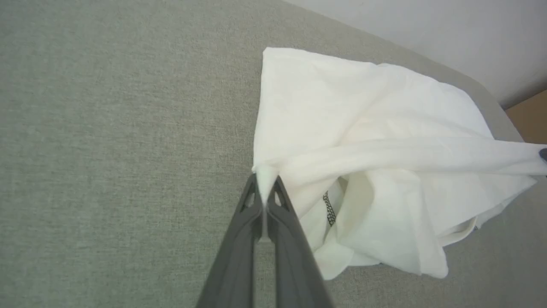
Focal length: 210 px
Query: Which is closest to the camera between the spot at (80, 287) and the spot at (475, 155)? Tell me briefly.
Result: Looks like the spot at (80, 287).
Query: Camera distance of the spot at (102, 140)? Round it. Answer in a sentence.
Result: The depth is 14 cm.
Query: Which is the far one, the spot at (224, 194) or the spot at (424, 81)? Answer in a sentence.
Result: My answer is the spot at (424, 81).
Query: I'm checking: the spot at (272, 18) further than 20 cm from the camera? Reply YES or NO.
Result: YES
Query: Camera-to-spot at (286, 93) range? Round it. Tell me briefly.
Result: Roughly 19 cm from the viewpoint.
